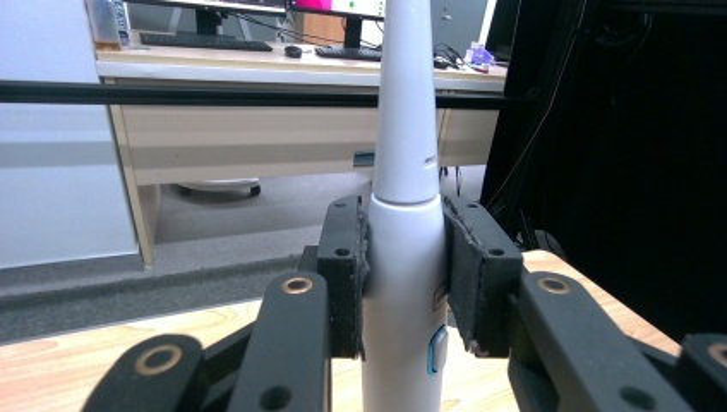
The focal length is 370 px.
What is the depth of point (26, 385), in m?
0.323
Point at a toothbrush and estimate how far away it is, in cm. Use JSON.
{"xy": [403, 258], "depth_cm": 9.0}
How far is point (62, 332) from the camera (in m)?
1.033
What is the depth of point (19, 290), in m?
1.126
